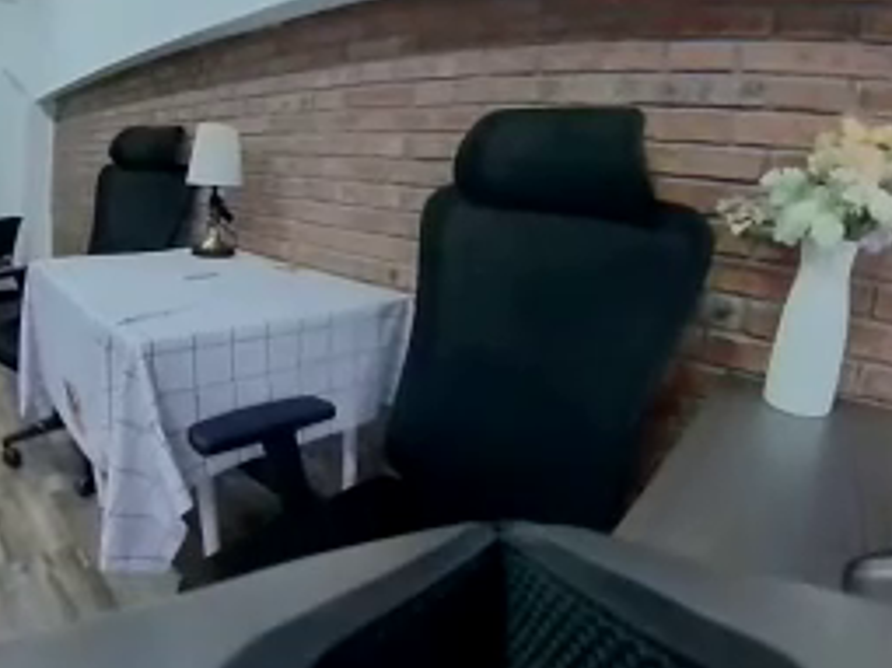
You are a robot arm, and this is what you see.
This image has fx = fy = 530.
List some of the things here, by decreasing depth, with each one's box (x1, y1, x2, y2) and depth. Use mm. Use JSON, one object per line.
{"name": "table lamp", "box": [189, 122, 241, 259], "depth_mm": 1321}
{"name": "black office chair", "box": [189, 108, 714, 577], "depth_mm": 813}
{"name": "checkered tablecloth", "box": [17, 252, 409, 574], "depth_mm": 666}
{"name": "white flower vase", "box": [766, 238, 857, 416], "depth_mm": 630}

